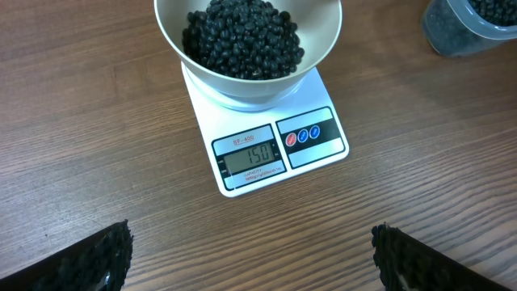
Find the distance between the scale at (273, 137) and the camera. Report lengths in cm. It's roughly 28.6 cm from the lens.
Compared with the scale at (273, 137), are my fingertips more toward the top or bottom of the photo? The fingertips are closer to the bottom edge than the scale at (273, 137).
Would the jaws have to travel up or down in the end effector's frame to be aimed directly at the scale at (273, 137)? Move down.
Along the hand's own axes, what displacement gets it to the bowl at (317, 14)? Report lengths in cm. The gripper should go 6.1 cm to the right, 7.5 cm up and 23.8 cm forward.
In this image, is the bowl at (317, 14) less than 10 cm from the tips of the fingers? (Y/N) N
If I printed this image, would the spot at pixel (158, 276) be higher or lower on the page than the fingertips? The spot at pixel (158, 276) is lower in the image.
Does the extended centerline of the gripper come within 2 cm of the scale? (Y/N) N
